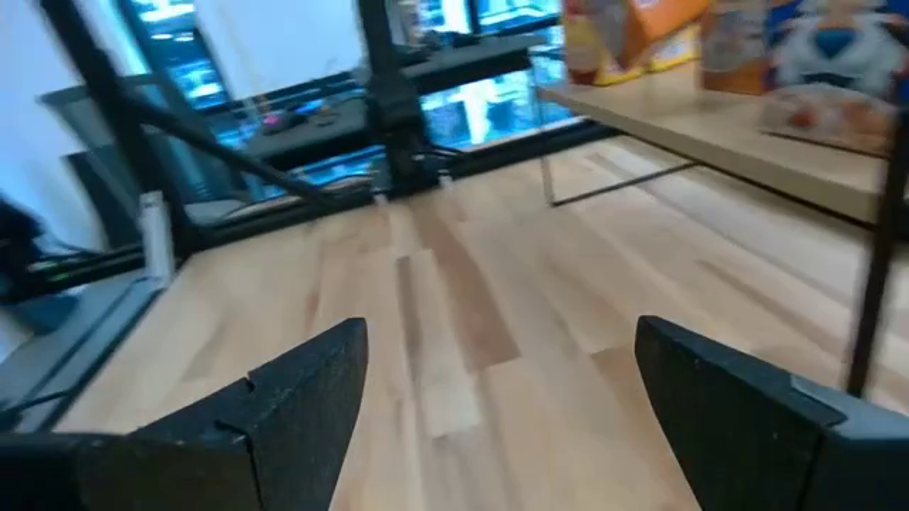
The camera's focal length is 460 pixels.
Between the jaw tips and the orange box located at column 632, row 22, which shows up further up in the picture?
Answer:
The orange box located at column 632, row 22 is further up in the picture.
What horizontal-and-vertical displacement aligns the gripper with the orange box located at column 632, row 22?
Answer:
Just 91 mm right and 91 mm up.
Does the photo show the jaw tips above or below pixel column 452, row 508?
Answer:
In the photo, the jaw tips are above pixel column 452, row 508.
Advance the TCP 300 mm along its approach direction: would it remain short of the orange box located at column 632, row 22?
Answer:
no
